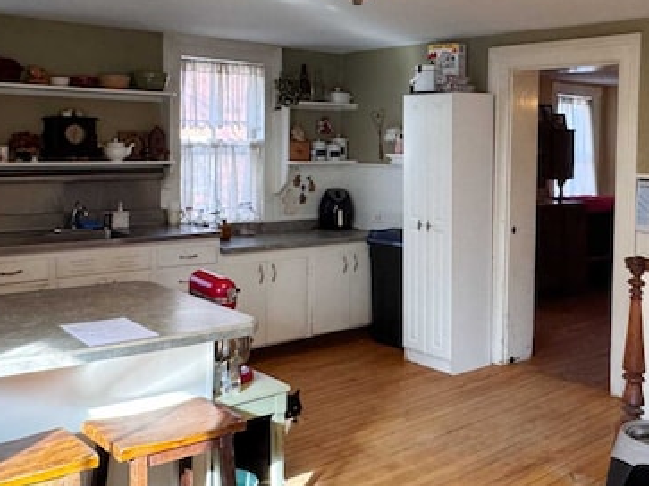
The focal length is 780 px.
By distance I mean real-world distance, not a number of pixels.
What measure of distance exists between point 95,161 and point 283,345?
1.84 meters

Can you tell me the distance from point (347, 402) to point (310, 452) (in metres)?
0.72

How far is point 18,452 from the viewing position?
2303 mm

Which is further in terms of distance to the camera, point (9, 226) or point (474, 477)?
point (9, 226)

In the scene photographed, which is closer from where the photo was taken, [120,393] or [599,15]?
[120,393]

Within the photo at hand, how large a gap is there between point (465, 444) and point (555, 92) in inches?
213

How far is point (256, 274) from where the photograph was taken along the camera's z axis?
211 inches

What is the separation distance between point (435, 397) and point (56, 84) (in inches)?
117

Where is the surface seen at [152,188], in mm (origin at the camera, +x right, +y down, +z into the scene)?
(-1190, -388, 5507)

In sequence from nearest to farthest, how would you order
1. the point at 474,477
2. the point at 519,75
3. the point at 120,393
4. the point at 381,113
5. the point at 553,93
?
1. the point at 120,393
2. the point at 474,477
3. the point at 519,75
4. the point at 381,113
5. the point at 553,93

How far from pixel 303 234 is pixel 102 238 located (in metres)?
1.62

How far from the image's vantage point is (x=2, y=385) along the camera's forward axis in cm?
251

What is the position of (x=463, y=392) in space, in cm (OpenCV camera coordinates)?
(85, 90, 478)

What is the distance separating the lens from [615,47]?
444 centimetres

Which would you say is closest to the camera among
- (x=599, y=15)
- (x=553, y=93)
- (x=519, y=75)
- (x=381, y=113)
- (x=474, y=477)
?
(x=474, y=477)

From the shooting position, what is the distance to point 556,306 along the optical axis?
725cm

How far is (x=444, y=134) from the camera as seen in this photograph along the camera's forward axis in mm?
4960

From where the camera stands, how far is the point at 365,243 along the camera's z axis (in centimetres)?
588

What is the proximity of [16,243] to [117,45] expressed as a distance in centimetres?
154

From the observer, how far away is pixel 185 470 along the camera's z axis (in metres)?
2.87

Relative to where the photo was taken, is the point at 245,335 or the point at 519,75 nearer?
the point at 245,335

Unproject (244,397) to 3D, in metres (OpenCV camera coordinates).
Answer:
(-0.30, 0.59, 3.08)

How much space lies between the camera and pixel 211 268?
519cm
